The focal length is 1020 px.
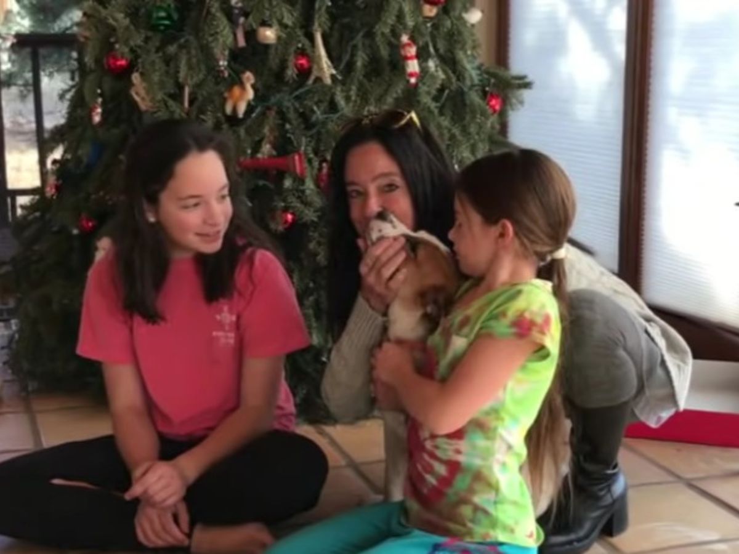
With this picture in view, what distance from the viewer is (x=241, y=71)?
8.19 feet

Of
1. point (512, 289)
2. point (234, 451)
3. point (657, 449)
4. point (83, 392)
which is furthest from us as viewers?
point (83, 392)

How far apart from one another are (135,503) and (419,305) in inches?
26.6

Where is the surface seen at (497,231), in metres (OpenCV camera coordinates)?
(0.18, -0.07, 1.47)

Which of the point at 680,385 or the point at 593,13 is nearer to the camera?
the point at 680,385

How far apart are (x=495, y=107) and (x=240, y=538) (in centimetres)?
138

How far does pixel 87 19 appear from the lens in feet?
8.27

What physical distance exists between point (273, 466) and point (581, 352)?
0.60 metres

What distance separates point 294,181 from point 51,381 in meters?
1.01

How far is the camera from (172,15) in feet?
7.98

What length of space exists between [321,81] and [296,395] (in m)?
0.80

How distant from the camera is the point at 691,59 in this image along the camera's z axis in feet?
9.65

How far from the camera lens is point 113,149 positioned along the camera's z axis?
2635 mm

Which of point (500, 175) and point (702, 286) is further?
point (702, 286)

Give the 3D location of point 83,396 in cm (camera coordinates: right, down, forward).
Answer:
(-81, 34, 290)

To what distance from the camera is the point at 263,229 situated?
2.54 metres

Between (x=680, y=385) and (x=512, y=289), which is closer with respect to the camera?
(x=512, y=289)

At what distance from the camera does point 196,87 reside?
2.45 m

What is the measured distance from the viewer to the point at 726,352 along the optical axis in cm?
294

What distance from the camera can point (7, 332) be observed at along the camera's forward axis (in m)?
3.58

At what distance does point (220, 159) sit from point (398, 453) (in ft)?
2.03

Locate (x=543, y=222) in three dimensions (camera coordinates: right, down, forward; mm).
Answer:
(251, -79, 1474)

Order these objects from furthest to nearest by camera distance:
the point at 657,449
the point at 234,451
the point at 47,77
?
the point at 47,77 → the point at 657,449 → the point at 234,451
